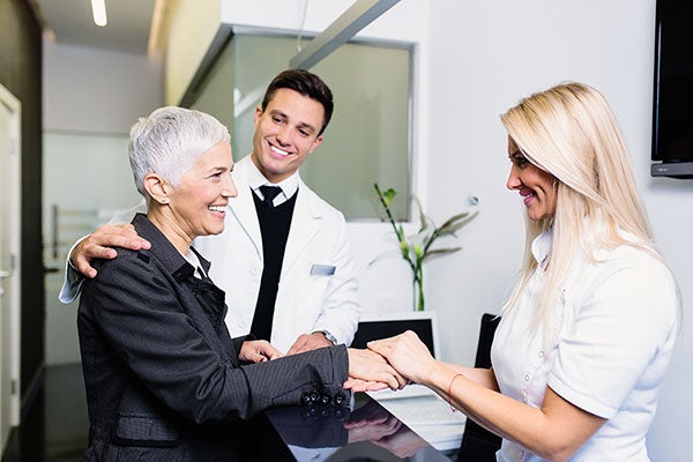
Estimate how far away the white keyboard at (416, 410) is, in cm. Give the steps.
Endpoints: (378, 401), (465, 420)
Real size ≈ 34.1 cm
Size in the image = √((465 − 378)² + (420 − 401)²) = 89 px
Focal length ≈ 570 px
Depth = focal length × real size / size in the image = 570 × 34.1 / 89 = 218.4 cm
